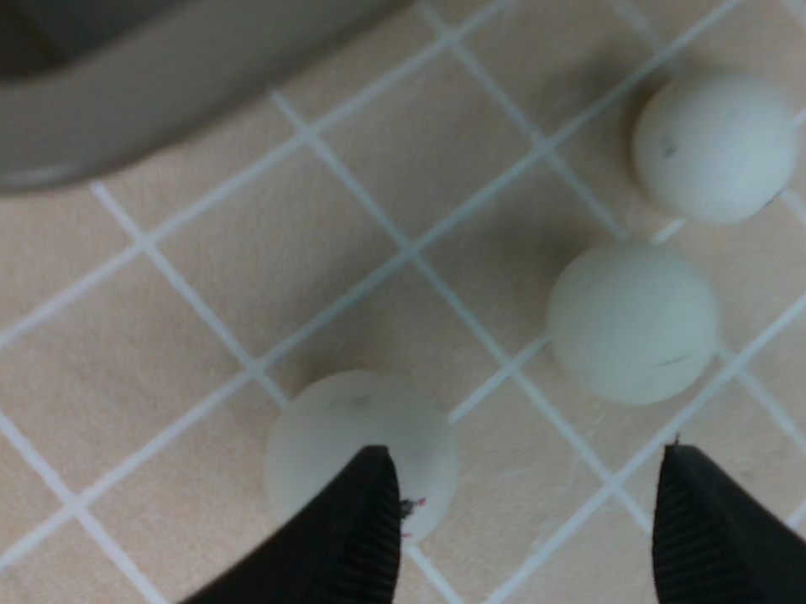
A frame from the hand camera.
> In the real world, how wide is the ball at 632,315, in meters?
My estimate is 0.038 m.
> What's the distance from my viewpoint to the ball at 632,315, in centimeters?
That's 16.0 cm.
